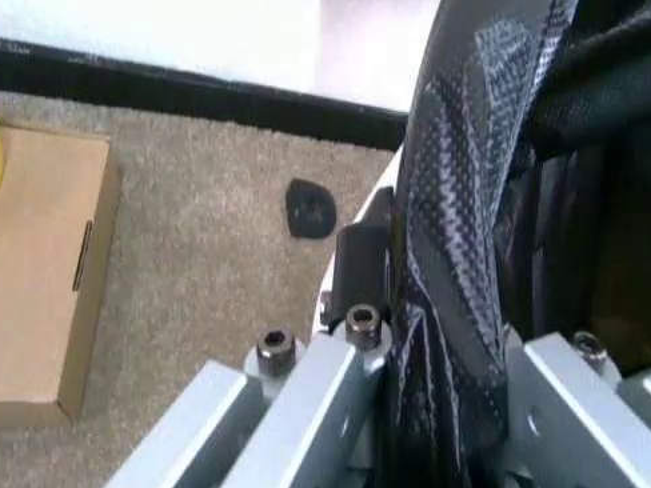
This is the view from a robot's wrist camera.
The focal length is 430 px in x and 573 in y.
The camera's distance to pixel x=138, y=186 comes out to 47.0 cm.
The distance from the camera to pixel x=571, y=464 is 6.8 cm.
In the comparison between pixel x=44, y=414 and pixel x=224, y=112, the closer to the camera is pixel x=44, y=414.
